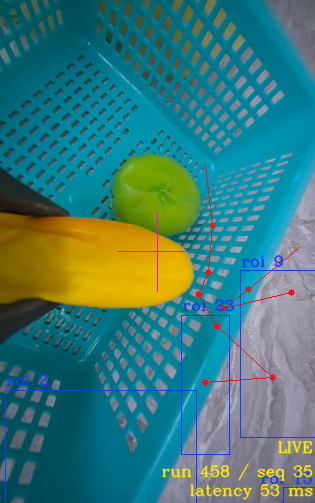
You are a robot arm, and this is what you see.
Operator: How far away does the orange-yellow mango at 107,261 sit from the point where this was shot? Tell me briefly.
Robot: Estimated at 7.5 cm.
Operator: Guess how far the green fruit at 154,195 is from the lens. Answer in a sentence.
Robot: The green fruit at 154,195 sits about 13.3 cm away.
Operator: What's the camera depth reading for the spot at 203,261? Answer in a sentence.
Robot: I'd say 15.4 cm.
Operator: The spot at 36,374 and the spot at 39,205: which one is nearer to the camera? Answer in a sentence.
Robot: Pretty sure it's the spot at 39,205.
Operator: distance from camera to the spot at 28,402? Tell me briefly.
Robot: Estimated at 12.3 cm.
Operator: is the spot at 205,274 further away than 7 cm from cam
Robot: yes
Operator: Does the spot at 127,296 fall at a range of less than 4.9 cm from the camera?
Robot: no
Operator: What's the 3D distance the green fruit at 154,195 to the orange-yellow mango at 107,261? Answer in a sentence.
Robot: I'd say 7.7 cm.
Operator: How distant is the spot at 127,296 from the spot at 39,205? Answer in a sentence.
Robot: It's about 5.1 cm.
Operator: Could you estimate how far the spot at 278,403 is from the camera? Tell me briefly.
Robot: Around 27.4 cm.
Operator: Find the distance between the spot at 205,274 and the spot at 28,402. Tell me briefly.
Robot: roughly 15.0 cm
